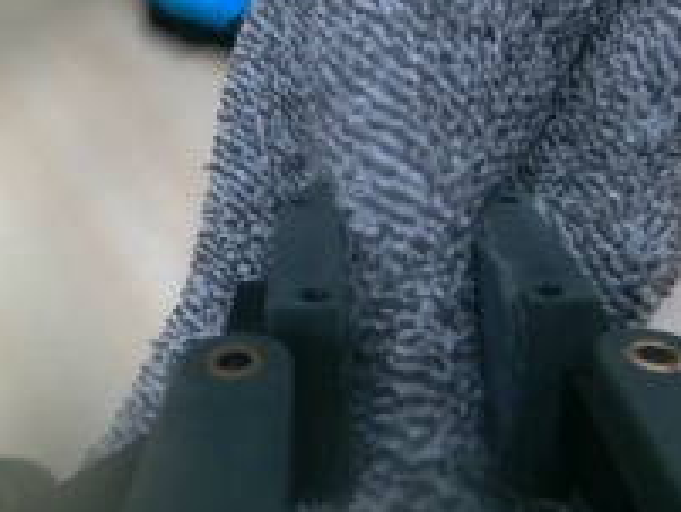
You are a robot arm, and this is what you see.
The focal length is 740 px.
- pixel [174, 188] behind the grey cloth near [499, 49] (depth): 3.7 inches.
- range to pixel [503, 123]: 3.2 inches.
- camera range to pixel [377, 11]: 3.3 inches.
